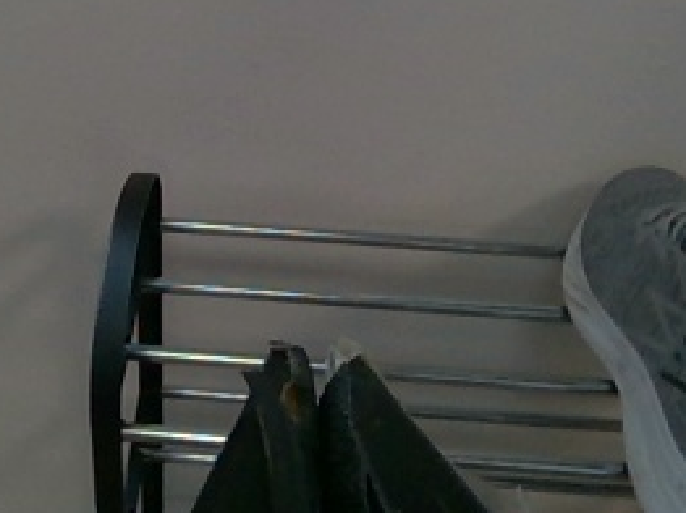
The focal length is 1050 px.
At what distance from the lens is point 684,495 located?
0.495 meters

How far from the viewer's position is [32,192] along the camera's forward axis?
0.672 m

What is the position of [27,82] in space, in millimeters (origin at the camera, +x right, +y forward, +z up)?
(-195, 622, 107)

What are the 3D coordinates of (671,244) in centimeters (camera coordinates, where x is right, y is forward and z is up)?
(16.3, 54.8, 0.7)

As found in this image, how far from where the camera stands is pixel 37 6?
1.940 feet

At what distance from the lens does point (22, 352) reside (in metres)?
0.765

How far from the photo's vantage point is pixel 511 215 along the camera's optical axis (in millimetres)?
687

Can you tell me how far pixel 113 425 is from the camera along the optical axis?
53.2cm

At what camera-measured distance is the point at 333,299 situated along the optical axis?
0.699m

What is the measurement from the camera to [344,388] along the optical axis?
0.300 ft

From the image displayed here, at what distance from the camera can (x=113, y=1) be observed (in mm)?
591
